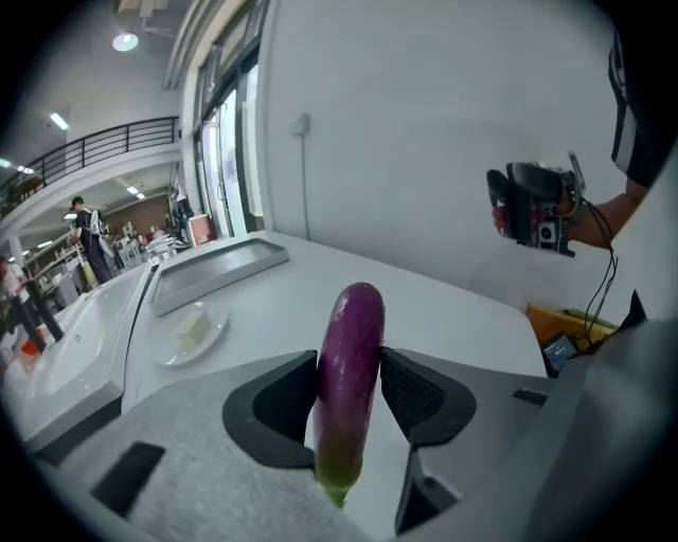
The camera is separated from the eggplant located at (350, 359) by 3 inches.
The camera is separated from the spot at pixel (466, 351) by 7 inches.
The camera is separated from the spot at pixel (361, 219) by 22 inches.
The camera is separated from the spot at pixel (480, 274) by 15 inches.
